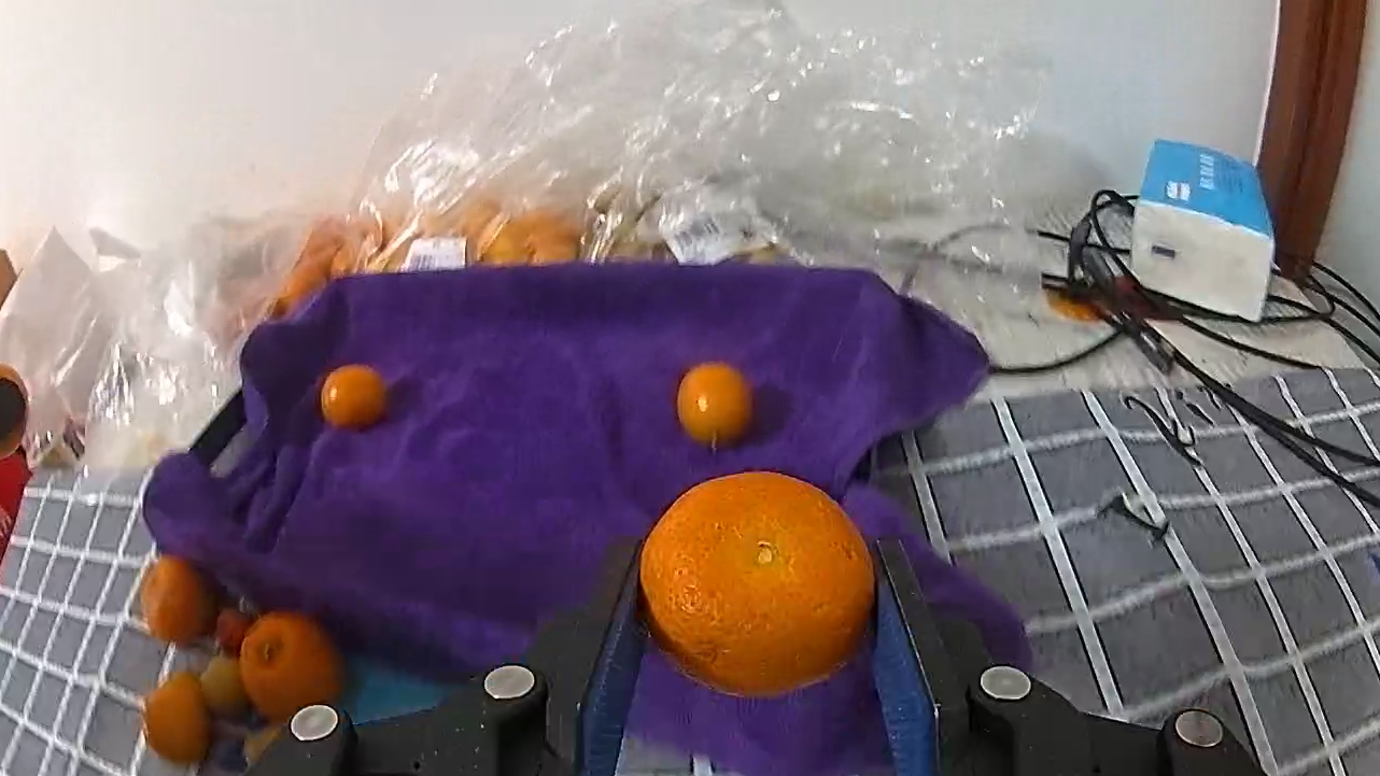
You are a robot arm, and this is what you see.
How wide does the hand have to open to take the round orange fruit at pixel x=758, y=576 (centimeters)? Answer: 3.7
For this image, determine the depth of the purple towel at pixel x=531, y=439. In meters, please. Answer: 0.281
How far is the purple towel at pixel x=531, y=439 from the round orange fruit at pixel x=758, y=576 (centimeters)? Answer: 20.9
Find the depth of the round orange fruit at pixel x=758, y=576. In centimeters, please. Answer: 9.8
